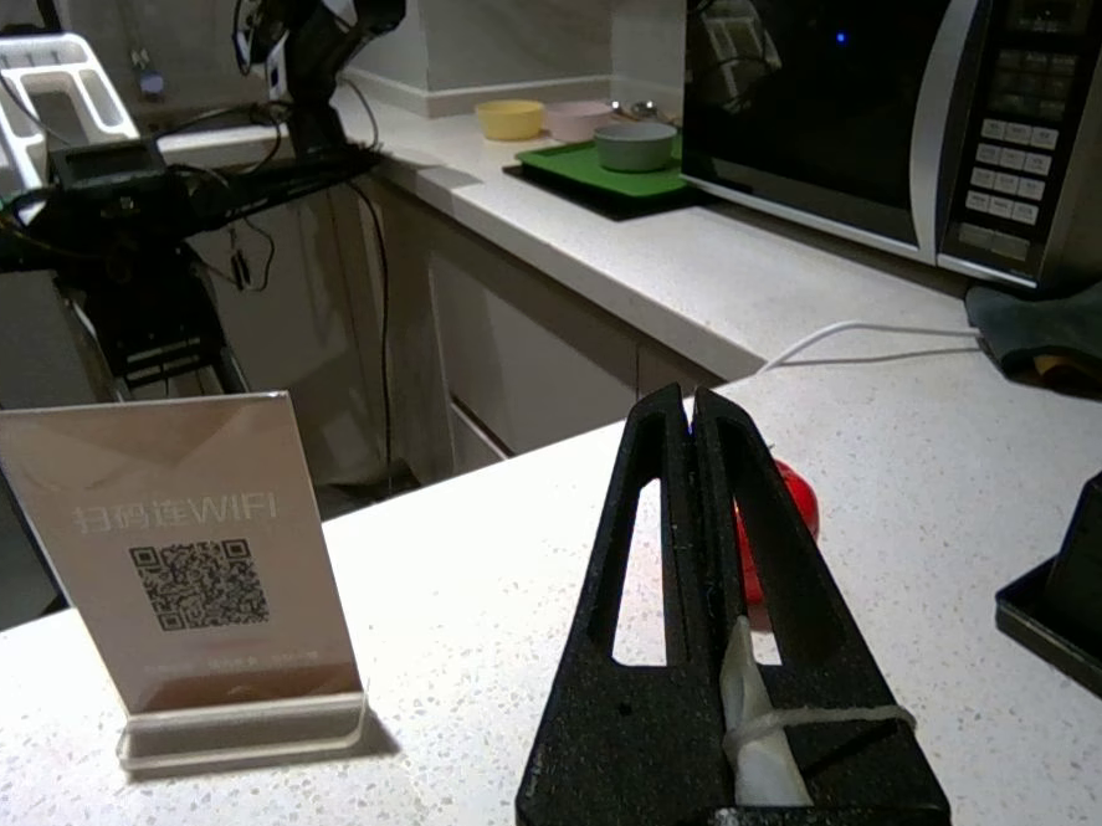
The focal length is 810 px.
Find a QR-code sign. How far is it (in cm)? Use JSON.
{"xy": [183, 573], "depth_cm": 30.6}
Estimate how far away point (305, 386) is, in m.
1.62
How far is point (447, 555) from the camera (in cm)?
43.6
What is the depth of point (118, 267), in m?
1.02
